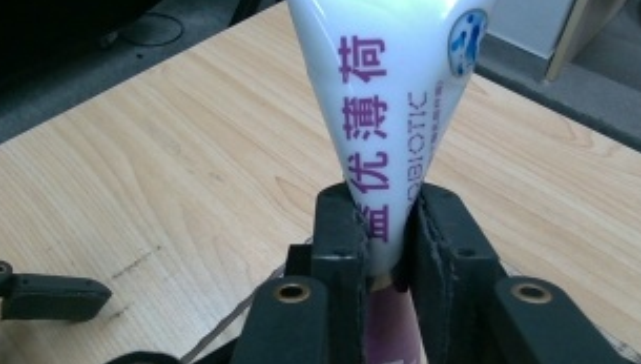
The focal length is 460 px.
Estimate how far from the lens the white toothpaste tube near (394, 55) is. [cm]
around 7.3cm

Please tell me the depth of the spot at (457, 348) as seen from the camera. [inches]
around 3.0in

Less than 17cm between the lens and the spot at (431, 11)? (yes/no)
yes

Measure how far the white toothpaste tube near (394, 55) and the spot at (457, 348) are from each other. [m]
around 0.050m

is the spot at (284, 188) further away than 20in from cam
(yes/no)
no

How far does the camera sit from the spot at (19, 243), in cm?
around 26.8cm

